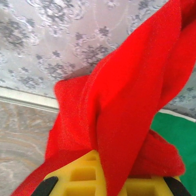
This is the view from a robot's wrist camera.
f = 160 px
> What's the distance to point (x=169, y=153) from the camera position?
Depth: 2.7 in.
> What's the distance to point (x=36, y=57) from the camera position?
Depth: 10.1 in.
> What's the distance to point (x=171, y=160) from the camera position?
Depth: 2.6 in.
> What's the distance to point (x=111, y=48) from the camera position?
Depth: 8.5 in.
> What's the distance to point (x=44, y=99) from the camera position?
Depth: 14.5 in.
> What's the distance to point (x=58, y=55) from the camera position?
Depth: 9.6 in.
